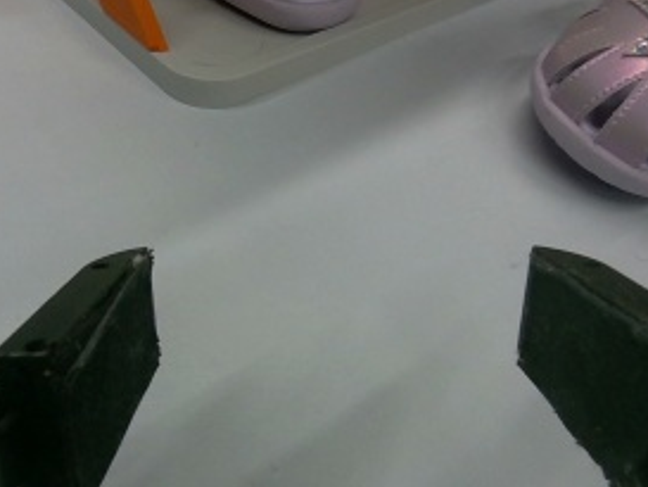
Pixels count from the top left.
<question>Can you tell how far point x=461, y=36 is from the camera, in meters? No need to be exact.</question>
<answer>0.26</answer>
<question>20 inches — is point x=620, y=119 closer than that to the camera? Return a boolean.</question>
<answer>True</answer>
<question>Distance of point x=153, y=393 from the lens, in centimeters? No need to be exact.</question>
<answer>12</answer>
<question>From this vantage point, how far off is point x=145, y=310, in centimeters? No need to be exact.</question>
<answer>9</answer>
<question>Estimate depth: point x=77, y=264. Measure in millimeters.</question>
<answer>143</answer>
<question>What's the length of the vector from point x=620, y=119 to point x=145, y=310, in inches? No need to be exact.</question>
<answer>6</answer>
